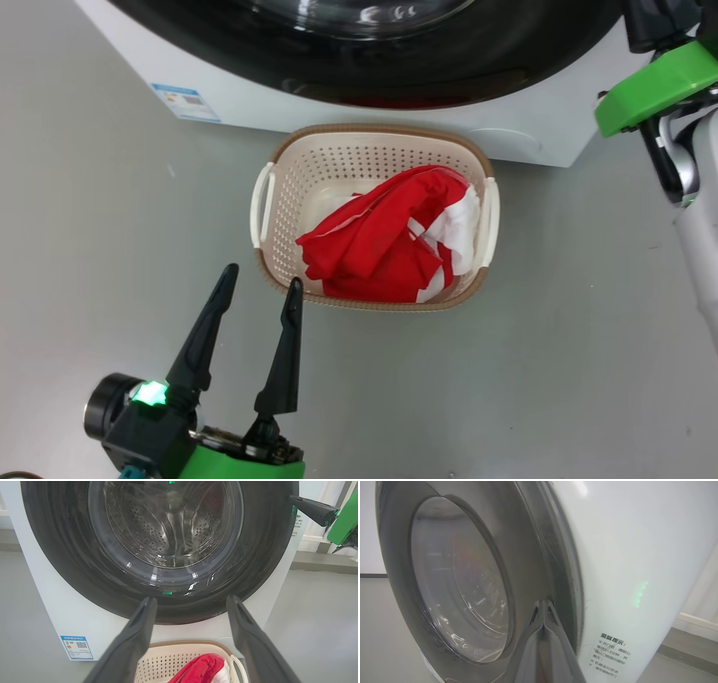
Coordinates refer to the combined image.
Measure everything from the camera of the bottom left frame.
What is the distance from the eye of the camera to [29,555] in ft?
1.25

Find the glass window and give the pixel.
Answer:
[166, 512]

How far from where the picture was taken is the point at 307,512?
24.5 cm

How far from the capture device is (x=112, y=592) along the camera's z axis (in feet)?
1.32

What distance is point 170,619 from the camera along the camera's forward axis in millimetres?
437

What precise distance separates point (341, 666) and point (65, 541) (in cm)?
93.8

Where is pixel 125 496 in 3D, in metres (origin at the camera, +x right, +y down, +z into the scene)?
(-0.109, -0.173, 0.356)

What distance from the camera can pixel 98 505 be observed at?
1.147 ft

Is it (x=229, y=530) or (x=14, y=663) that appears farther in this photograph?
(x=14, y=663)

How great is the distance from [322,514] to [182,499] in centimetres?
24.7

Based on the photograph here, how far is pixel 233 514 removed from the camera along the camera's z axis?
1.122 feet

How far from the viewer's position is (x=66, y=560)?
1.171 feet

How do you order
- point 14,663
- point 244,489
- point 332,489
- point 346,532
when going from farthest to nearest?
1. point 332,489
2. point 14,663
3. point 244,489
4. point 346,532

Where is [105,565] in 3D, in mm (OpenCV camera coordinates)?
(-156, -35, 393)

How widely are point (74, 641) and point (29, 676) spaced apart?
196 mm

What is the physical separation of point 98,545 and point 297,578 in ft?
4.17

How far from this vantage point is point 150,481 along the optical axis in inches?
13.13
